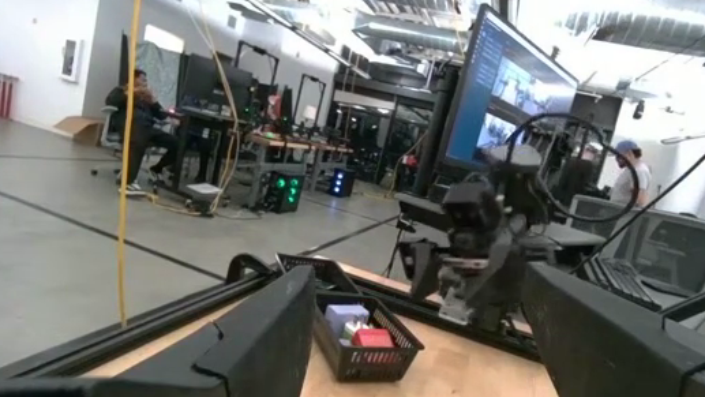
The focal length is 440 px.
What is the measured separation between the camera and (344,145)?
5.99m

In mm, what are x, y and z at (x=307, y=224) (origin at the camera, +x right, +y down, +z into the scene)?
(-485, 286, 4884)

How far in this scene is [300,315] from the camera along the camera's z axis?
0.09 metres

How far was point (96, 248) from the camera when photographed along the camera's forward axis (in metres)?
2.93

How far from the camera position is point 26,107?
20.893ft

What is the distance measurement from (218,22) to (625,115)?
529.0cm

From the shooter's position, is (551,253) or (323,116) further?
(323,116)

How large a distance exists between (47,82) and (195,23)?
2.30m

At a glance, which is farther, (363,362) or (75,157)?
(75,157)

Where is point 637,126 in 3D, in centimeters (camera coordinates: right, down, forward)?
(343.7, -87.1, 510.4)

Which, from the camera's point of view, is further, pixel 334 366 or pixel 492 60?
pixel 492 60

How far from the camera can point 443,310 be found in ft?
2.49

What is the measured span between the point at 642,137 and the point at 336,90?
3922 mm

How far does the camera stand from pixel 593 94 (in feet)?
17.34

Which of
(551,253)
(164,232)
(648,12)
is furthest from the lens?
(648,12)

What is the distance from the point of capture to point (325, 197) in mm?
6156

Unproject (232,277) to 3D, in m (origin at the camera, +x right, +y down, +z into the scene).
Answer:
(-0.205, 0.136, 0.768)

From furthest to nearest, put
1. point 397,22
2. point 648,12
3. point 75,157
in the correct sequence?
point 397,22 > point 75,157 > point 648,12

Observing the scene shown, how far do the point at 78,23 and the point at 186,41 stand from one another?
1584 millimetres

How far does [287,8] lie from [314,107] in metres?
1.39

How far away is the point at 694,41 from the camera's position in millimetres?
4135

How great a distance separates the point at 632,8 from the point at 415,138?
9.372 feet

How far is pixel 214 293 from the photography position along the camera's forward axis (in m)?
0.64
